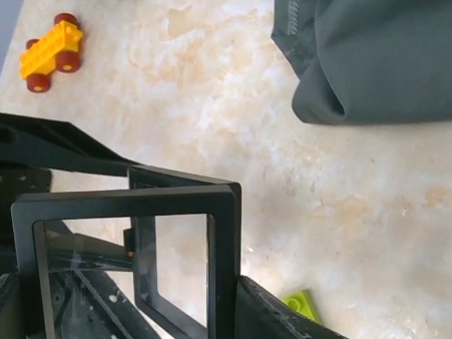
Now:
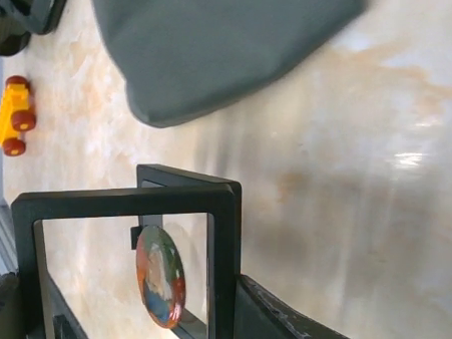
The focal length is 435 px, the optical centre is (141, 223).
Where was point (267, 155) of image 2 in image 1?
[421, 171]
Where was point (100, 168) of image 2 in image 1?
[187, 135]
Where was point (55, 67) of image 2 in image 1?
[135, 24]
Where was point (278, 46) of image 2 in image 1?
out of view
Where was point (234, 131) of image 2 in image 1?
[393, 145]
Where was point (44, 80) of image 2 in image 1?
[108, 30]
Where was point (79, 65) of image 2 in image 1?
[179, 34]
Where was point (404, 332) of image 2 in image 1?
out of view
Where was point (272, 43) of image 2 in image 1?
out of view
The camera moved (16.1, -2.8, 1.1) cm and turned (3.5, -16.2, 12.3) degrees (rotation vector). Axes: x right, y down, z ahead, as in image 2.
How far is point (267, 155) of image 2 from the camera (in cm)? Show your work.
Match in image 1: (421, 171)
Lens distortion: small
Corrected for the turn = (421, 171) rotated by (-3.5, 16.2, -12.3) degrees = (613, 99)
Disparity in x = 613 - 267 = 346 px
Pixels from centre = 613 - 141 = 472 px
Depth = (focal length * move right - pixels from centre * move ahead) / disparity = (435 * 16.1 - 472 * 1.1) / 346 = (7003.5 - 519.2) / 346 = 6484.3 / 346 = 18.7 cm
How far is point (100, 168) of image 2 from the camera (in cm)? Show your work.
Match in image 1: (187, 135)
Lens distortion: small
Corrected for the turn = (187, 135) rotated by (-3.5, 16.2, -12.3) degrees = (298, 136)
Disparity in x = 298 - 100 = 198 px
Pixels from centre = 298 - 141 = 157 px
Depth = (focal length * move right - pixels from centre * move ahead) / disparity = (435 * 16.1 - 157 * 1.1) / 198 = (7003.5 - 172.7) / 198 = 6830.8 / 198 = 34.5 cm
